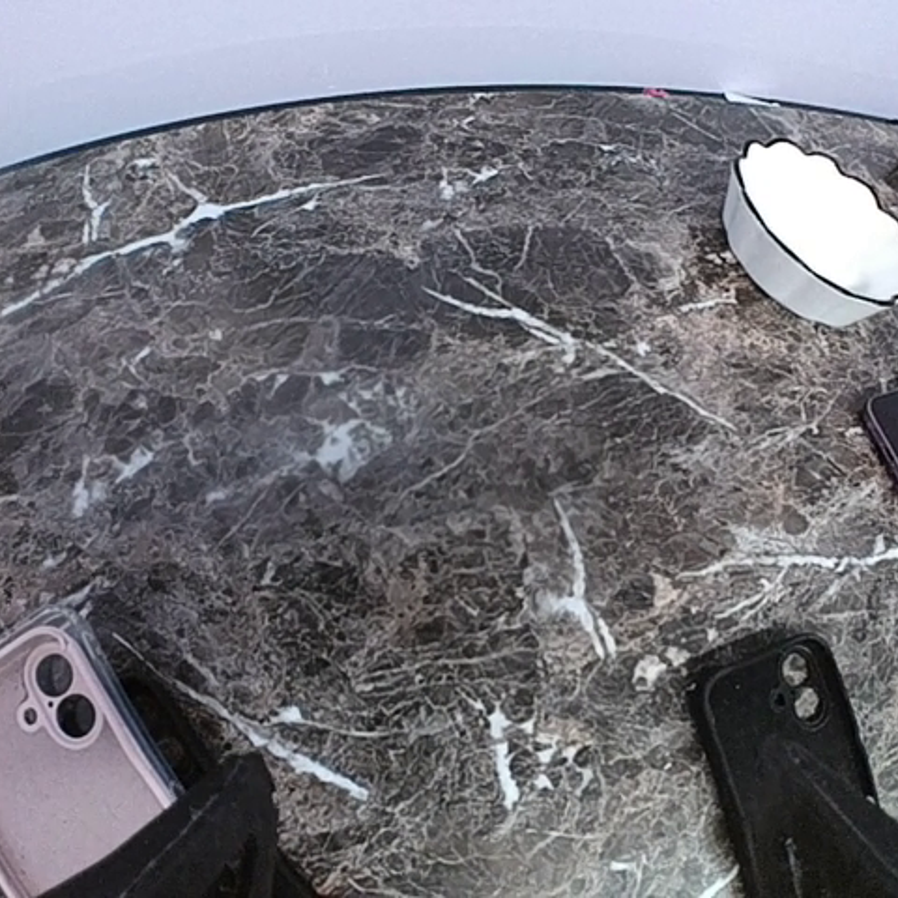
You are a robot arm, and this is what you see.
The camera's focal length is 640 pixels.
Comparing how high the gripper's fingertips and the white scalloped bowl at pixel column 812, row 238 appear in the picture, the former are lower.
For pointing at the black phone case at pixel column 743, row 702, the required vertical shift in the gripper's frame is down.
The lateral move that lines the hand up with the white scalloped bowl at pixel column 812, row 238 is 20.5 cm right.
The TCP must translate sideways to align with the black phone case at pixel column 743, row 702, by 10.1 cm right.
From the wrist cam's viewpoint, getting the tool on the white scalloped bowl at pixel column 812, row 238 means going up.
